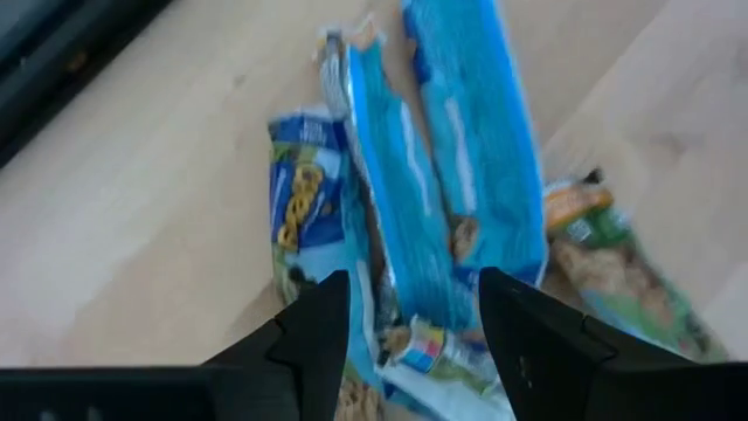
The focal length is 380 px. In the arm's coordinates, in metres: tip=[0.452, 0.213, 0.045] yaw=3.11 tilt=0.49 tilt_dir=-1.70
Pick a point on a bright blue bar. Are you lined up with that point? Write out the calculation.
Bright blue bar: pixel (392, 250)
Going straight down, the gripper lands at: (403, 278)
Error right in the image ≈ -0.004 m
Error up in the image ≈ 0.010 m
Image right, in the arm's axes = (cos(yaw), sin(yaw)) = (cos(3.11), sin(3.11)) = (-1.000, 0.032)
Image up, in the arm's axes = (-sin(yaw), cos(yaw)) = (-0.032, -1.000)
Move = error right × image right + error up × image up = -0.004 × (-1.000, 0.032) + 0.010 × (-0.032, -1.000) = (0.004, -0.010) m
New position = tip + move = (0.452, 0.213) + (0.004, -0.010) = (0.456, 0.203) m
Distance to move = √(0.004² + (-0.010)²) = 0.011 m
Lined up (within 0.02 m)? 0.011 < 0.02, so yes
